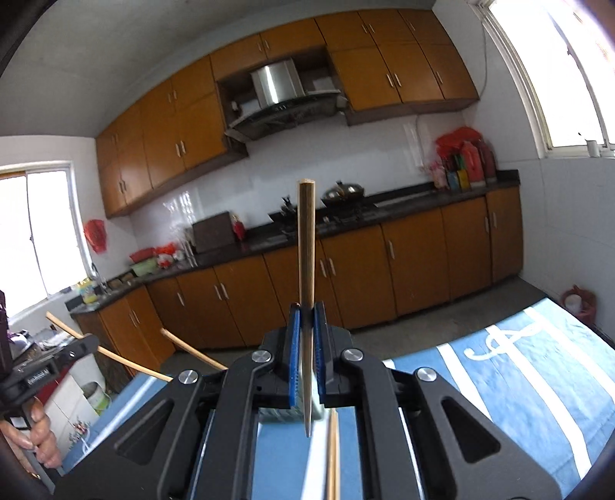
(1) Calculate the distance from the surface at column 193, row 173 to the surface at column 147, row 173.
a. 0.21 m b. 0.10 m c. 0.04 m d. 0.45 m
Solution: d
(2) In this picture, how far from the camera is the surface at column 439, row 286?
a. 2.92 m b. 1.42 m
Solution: b
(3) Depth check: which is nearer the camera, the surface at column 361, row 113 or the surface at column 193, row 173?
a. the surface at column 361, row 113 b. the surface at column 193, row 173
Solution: a
